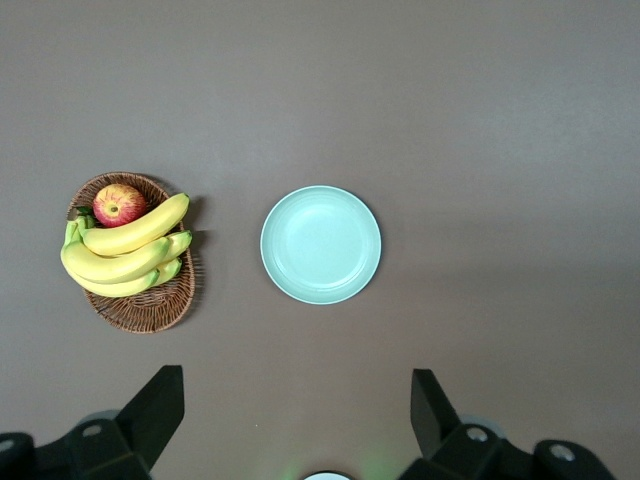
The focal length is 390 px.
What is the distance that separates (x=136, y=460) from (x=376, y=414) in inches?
27.10

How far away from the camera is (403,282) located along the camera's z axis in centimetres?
66.4

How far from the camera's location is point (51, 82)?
25.34 inches

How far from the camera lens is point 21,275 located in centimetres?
70.2

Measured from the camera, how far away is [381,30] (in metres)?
0.604

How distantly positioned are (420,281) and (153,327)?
47.1cm

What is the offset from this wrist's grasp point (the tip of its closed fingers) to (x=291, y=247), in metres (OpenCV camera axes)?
(-0.044, -0.057, 0.499)

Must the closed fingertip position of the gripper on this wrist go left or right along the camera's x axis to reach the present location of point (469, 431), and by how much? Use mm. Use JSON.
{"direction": "right", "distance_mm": 51}

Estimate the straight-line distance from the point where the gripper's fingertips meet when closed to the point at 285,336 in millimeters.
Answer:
542

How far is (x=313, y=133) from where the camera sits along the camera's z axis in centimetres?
63.5

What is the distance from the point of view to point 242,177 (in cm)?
65.3

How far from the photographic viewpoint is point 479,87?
1.998 ft

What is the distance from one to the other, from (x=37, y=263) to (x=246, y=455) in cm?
52.5

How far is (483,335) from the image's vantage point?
671 mm

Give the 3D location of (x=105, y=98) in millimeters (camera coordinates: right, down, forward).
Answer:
(-364, -244, 643)

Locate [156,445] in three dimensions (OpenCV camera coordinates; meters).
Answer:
(-0.055, 0.066, 0.127)

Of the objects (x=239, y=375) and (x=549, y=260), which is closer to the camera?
(x=549, y=260)

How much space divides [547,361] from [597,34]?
53.2 cm

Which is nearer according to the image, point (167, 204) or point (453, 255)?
point (167, 204)

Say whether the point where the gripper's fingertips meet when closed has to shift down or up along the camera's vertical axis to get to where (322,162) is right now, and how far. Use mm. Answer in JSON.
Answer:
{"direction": "up", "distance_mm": 197}

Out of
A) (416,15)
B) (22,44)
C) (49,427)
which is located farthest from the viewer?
(49,427)

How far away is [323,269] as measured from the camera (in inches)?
26.17

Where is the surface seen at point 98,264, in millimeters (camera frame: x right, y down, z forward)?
(-344, 31, 589)

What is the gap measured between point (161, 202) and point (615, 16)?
76.2 cm

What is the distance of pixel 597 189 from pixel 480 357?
1.108 feet

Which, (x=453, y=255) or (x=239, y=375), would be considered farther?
(x=239, y=375)

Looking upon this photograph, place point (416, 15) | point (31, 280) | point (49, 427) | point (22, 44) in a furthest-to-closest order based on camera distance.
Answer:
point (49, 427)
point (31, 280)
point (22, 44)
point (416, 15)
